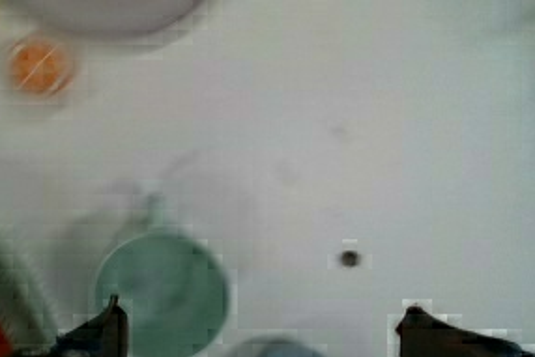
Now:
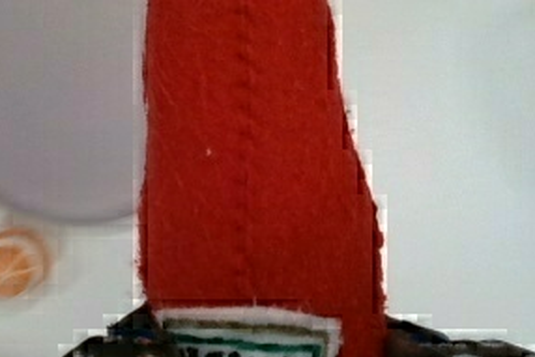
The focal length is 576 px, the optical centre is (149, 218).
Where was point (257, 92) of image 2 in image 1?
out of view
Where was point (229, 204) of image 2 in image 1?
out of view
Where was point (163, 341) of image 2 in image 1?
on the gripper
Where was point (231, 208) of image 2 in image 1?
out of view
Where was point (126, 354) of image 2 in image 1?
on the gripper
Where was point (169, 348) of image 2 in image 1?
on the gripper
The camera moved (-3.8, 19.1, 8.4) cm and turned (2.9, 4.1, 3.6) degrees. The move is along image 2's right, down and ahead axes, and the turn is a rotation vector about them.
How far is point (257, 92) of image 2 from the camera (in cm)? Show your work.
In image 1: out of view, so can't triangulate
Estimated depth ~ 13.6 cm
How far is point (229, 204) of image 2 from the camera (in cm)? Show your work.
In image 1: out of view, so can't triangulate
Estimated depth ~ 13.2 cm
